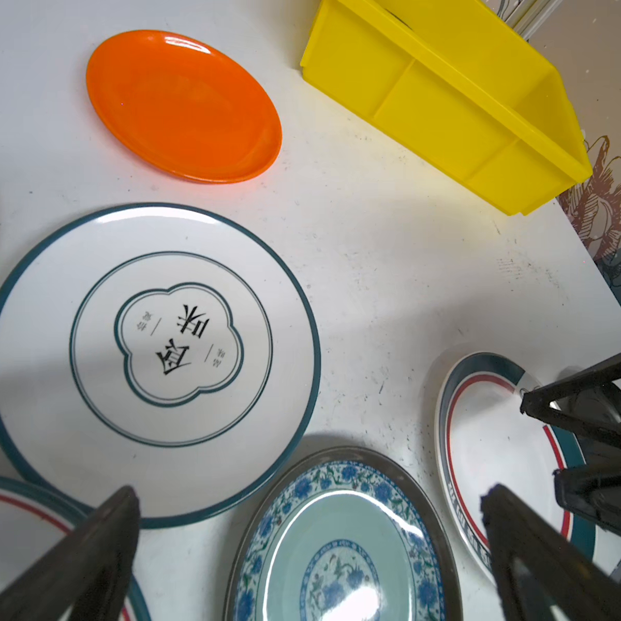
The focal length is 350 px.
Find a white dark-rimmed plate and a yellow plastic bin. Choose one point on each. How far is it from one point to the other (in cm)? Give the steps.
White dark-rimmed plate: pixel (151, 339), depth ≈ 21.1 cm
Yellow plastic bin: pixel (431, 70), depth ≈ 34.8 cm
Difference in the image plane ≈ 32.3 cm
Depth difference = 34.8 - 21.1 = 13.7 cm
Straight-line distance = √(difference in the image plane² + depth difference²) = √(32.3² + 13.7²) = 35.1 cm
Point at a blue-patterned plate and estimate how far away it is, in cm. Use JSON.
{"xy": [344, 550], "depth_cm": 21.4}
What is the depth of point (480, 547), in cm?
24.8
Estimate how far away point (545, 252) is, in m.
0.49
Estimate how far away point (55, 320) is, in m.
0.19
